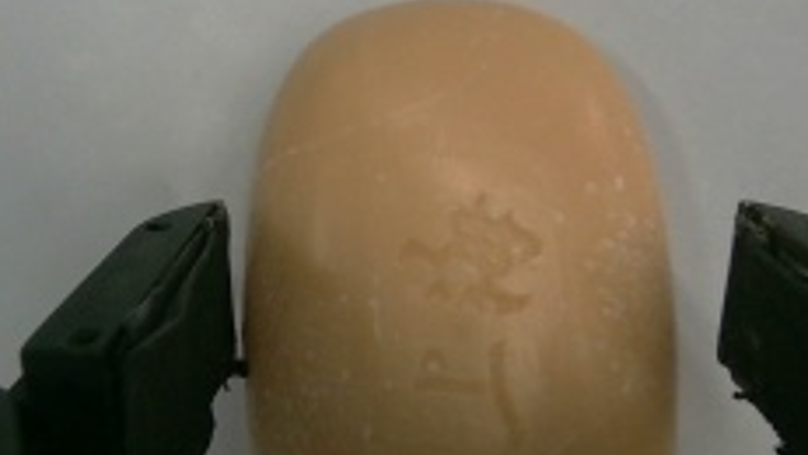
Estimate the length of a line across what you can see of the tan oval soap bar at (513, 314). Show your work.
True size ≈ 4.8 cm
Edge pixels: (246, 314), (669, 314)
Apparent size = 669 − 246 = 423 px
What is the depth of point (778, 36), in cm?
12.9
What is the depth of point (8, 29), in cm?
12.4
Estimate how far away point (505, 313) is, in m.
0.078
